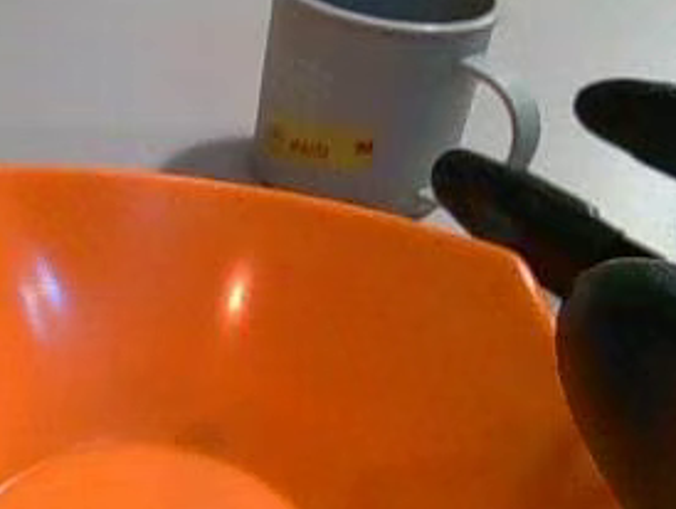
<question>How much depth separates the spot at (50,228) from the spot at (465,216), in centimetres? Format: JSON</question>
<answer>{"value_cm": 6.0}</answer>
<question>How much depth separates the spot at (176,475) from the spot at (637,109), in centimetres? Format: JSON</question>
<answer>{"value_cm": 9.0}</answer>
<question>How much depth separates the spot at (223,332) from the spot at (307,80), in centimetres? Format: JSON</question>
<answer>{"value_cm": 9.1}</answer>
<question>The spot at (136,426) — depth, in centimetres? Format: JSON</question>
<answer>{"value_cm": 24.9}</answer>
